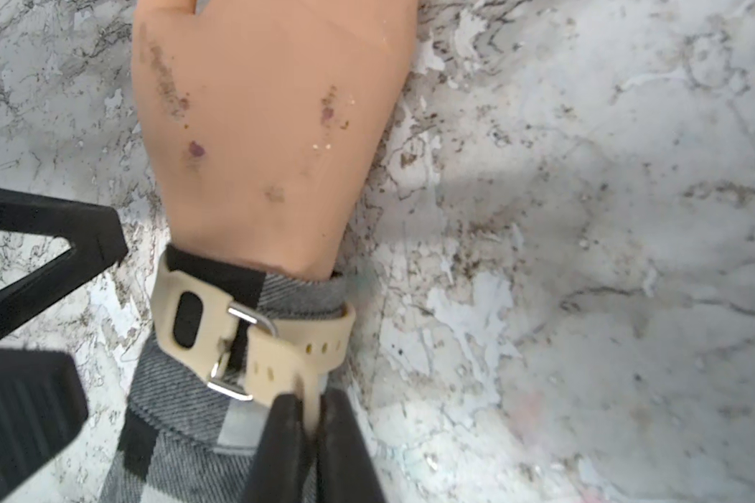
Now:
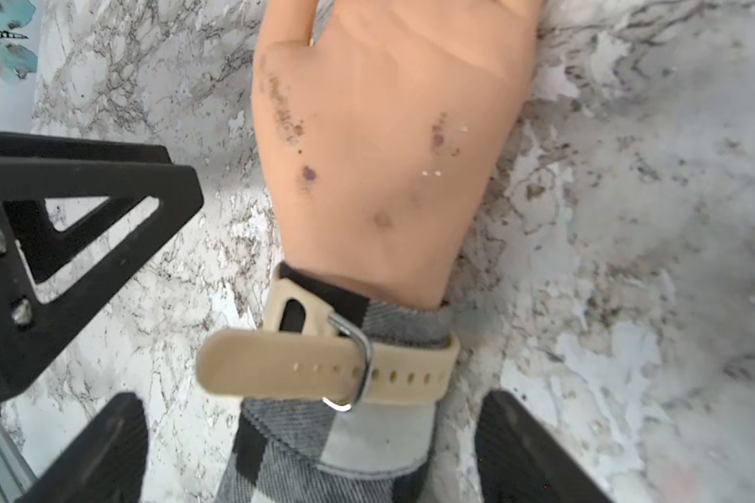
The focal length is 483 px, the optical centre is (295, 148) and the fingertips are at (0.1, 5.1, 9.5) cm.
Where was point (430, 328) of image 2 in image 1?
[324, 298]
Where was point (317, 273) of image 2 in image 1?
[208, 254]
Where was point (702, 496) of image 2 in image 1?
[545, 417]
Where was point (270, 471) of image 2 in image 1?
[162, 463]
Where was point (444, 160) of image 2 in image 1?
[334, 133]
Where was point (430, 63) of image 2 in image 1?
[320, 35]
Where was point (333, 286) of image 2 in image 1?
[226, 266]
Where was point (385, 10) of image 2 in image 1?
out of view
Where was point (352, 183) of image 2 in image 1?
[243, 158]
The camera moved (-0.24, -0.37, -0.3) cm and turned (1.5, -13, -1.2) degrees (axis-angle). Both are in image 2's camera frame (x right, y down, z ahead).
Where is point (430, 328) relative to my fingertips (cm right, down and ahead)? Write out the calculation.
Same point in image 1: (324, 298)
Lens distortion: small, but non-square pixels can throw off triangulation
Estimated depth ≈ 13.3 cm
Right of the camera ≈ 3.7 cm
Down from the camera ≈ 4.6 cm
Offset = (right, down, depth) - fingertips = (3.7, 4.6, 13.3) - (0.1, 5.1, 9.5) = (3.6, -0.5, 3.8) cm
Between the fingers? no
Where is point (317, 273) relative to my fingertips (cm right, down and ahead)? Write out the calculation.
Same point in image 1: (208, 254)
Lens distortion: small, but non-square pixels can throw off triangulation
Estimated depth ≈ 13.9 cm
Right of the camera ≈ 0.6 cm
Down from the camera ≈ 3.4 cm
Offset = (right, down, depth) - fingertips = (0.6, 3.4, 13.9) - (0.1, 5.1, 9.5) = (0.5, -1.7, 4.4) cm
Between the fingers? no
